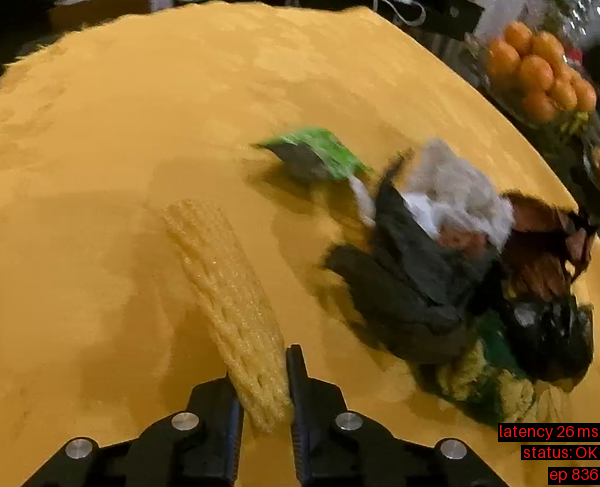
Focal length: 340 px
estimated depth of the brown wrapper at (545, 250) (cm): 17.8
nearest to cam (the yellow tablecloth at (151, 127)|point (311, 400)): point (311, 400)
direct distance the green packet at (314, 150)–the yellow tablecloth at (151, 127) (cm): 11.5
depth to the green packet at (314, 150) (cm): 18.8
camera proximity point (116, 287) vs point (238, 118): point (116, 287)
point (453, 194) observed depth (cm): 17.4
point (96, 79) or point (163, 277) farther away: point (96, 79)
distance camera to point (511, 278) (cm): 19.5
